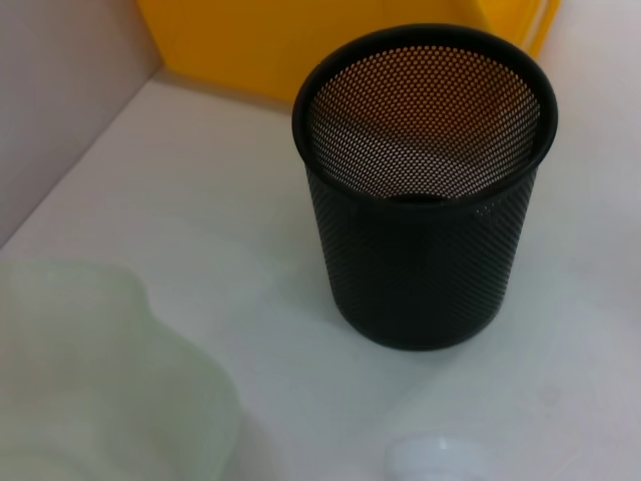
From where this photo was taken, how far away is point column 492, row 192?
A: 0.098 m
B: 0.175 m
B
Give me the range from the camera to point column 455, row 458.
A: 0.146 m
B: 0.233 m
B
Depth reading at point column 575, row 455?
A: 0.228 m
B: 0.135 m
A
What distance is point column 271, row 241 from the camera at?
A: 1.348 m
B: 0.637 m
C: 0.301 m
C
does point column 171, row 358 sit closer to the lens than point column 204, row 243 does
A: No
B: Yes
B
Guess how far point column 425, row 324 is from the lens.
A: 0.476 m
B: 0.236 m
B
